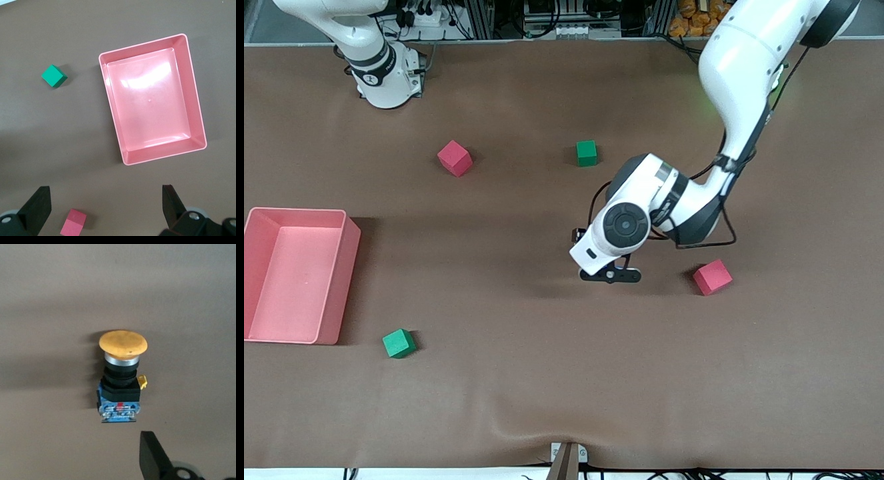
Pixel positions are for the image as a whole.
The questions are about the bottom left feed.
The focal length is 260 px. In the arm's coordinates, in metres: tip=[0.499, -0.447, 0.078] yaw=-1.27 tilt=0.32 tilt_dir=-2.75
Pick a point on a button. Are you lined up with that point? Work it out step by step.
Button: at (122, 379)
Where the gripper would land: (67, 379)
Offset right in the image ≈ 0.046 m
Offset up in the image ≈ 0.016 m
Image right, in the arm's axes = (cos(yaw), sin(yaw)) = (cos(-1.27), sin(-1.27)) = (0.296, -0.955)
Image up, in the arm's axes = (-sin(yaw), cos(yaw)) = (0.955, 0.296)
Move = offset right * image right + offset up * image up = 0.046 * (0.296, -0.955) + 0.016 * (0.955, 0.296) = (0.029, -0.039) m
Goal = tip + move = (0.499, -0.447) + (0.029, -0.039) = (0.528, -0.486) m
Length of the move = sqrt(0.029^2 + (-0.039)^2) = 0.049 m
Lined up (within 0.02 m)? 0.049 >= 0.02, so no
